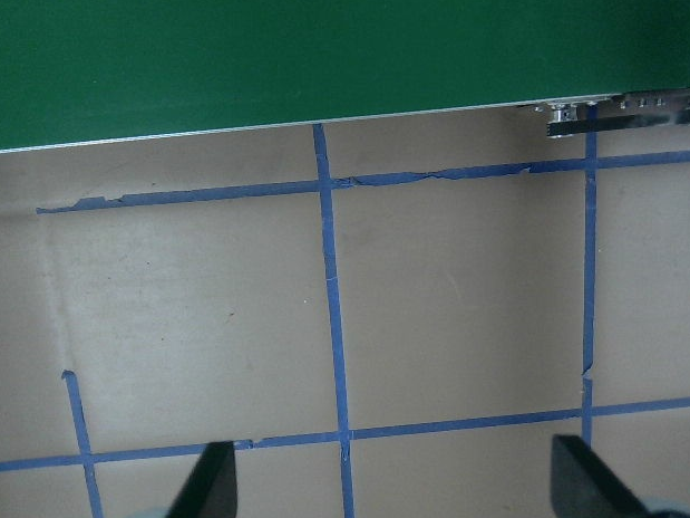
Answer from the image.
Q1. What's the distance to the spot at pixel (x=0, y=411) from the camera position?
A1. 19.1 in

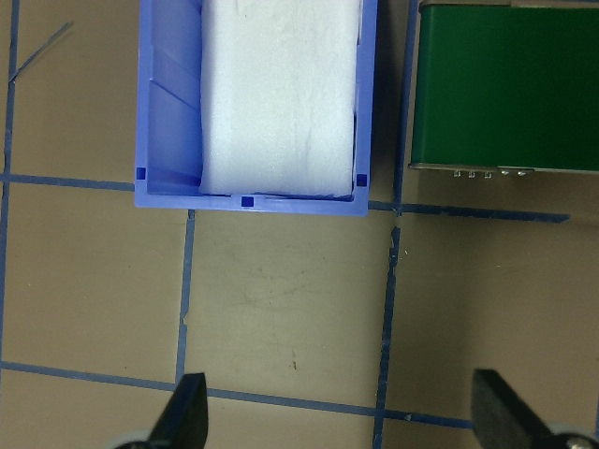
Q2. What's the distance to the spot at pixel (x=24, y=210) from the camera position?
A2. 21.1 in

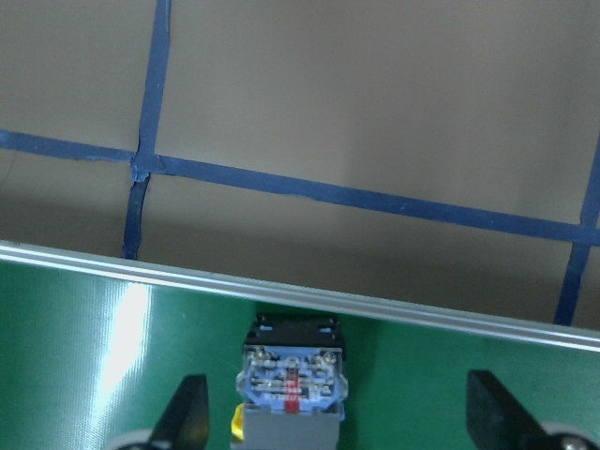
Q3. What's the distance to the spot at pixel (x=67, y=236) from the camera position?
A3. 9.6 in

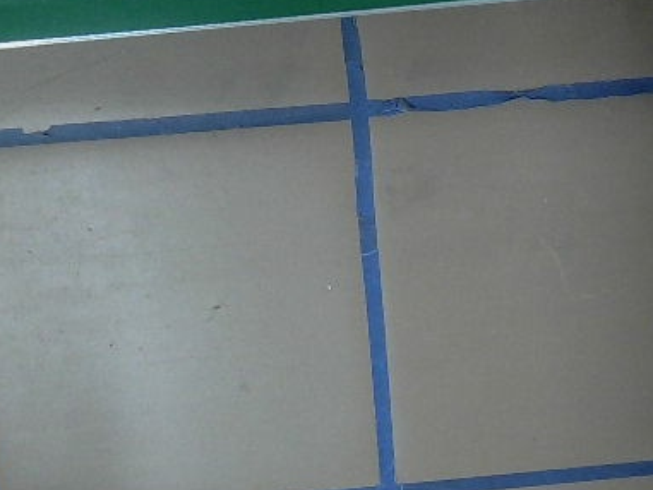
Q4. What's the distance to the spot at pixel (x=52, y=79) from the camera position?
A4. 18.1 in

